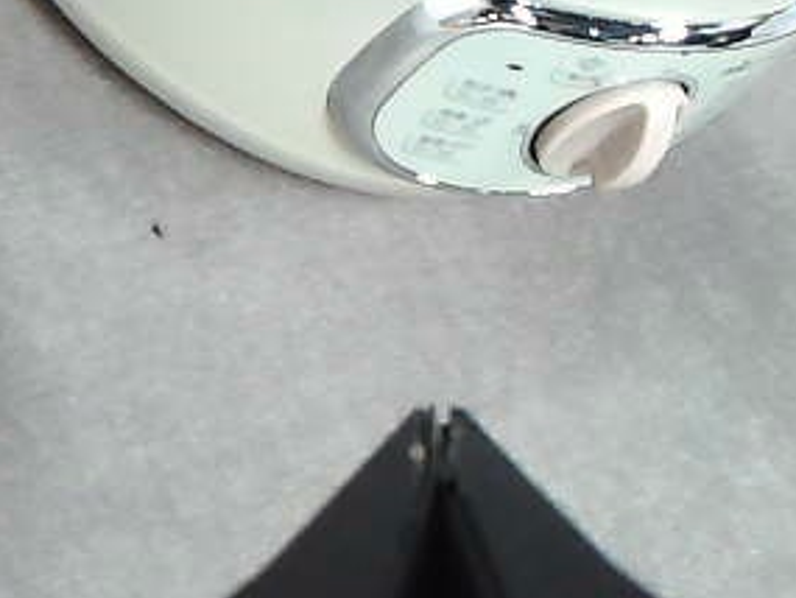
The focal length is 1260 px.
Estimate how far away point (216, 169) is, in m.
0.35
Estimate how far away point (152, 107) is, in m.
0.35
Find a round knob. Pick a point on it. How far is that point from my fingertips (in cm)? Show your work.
Where the fingertips would meet: pixel (436, 453), depth ≈ 13.3 cm
Round knob: pixel (613, 138), depth ≈ 30.4 cm
Ahead = object depth − fingertip depth = 30.4 − 13.3 = 17.1 cm
Right of the fingertips ≈ 4.2 cm
Down from the fingertips ≈ -4.1 cm
Straight-line distance = √(ahead² + right² + down²) = √(17.1² + 4.2² + (-4.1)²) = 18.1 cm
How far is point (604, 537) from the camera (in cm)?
36.6
